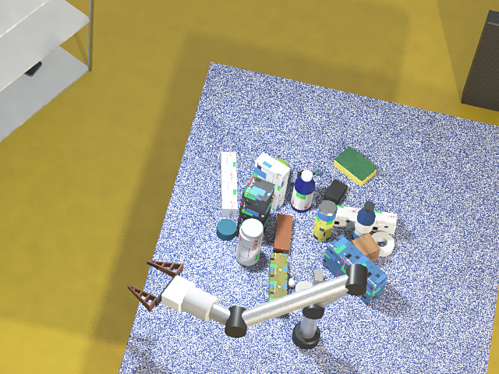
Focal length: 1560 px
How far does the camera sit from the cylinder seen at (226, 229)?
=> 436 centimetres.
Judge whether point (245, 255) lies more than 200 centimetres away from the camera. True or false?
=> true
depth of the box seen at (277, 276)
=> Roughly 427 centimetres.
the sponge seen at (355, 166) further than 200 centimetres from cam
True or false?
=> true
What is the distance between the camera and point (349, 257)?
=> It's 426 centimetres away.
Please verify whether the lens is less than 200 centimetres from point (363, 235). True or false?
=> false
